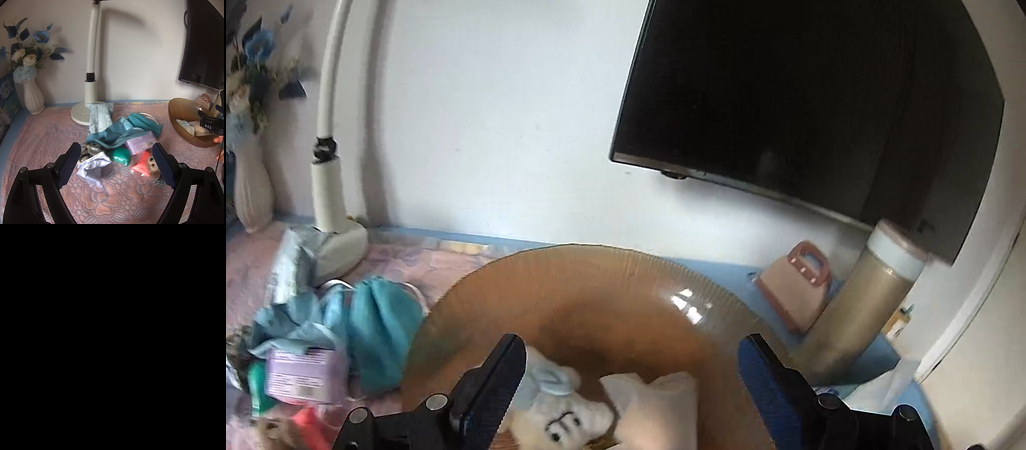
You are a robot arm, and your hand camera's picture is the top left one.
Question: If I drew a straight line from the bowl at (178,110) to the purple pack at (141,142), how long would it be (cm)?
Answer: 24.1 centimetres

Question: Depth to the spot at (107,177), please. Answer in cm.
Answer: 20.7 centimetres

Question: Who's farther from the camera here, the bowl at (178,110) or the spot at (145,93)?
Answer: The spot at (145,93)

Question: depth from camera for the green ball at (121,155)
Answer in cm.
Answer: 22.7 centimetres

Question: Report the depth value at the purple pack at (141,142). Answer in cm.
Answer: 24.4 centimetres

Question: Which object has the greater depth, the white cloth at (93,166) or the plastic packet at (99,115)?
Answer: The plastic packet

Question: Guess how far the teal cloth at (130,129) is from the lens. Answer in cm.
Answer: 28.6 centimetres

